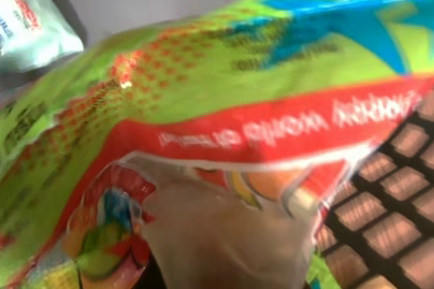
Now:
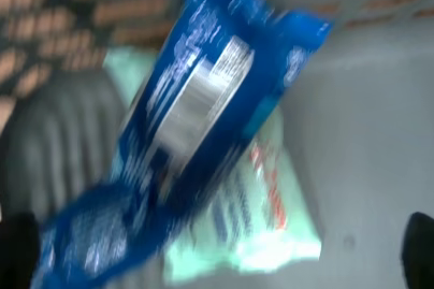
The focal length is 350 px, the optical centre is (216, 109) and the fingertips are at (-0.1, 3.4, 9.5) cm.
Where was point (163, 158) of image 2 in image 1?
out of view
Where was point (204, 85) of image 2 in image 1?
out of view
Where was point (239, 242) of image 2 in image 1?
[4, 45]
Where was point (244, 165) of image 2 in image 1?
out of view
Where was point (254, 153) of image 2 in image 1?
out of view
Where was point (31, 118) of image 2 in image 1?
out of view
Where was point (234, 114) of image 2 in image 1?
out of view
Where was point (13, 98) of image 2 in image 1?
out of view
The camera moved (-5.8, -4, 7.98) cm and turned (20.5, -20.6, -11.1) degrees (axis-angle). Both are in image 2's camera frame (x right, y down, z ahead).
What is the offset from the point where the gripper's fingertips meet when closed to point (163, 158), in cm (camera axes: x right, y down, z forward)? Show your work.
In image 1: out of view, so can't triangulate
Depth ≈ 14.5 cm
Right of the camera = (x - centre x) * depth / focal length = (163 - 216) * 14.5 / 350 = -2.2 cm
Down from the camera = (y - centre y) * depth / focal length = (158 - 109) * 14.5 / 350 = 2.0 cm
From the fingertips = (right, down, depth) - fingertips = (-2.2, 2.0, 14.5) - (-0.1, 3.4, 9.5) = (-2.1, -1.4, 5.0) cm
Between the fingers? no
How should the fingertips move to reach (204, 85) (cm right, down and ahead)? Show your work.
In image 1: out of view, so can't triangulate
Depth ≈ 12.9 cm
Right of the camera = (x - centre x) * depth / focal length = (204 - 216) * 12.9 / 350 = -0.4 cm
Down from the camera = (y - centre y) * depth / focal length = (85 - 109) * 12.9 / 350 = -0.9 cm
From the fingertips = (right, down, depth) - fingertips = (-0.4, -0.9, 12.9) - (-0.1, 3.4, 9.5) = (-0.3, -4.3, 3.4) cm
Between the fingers? no
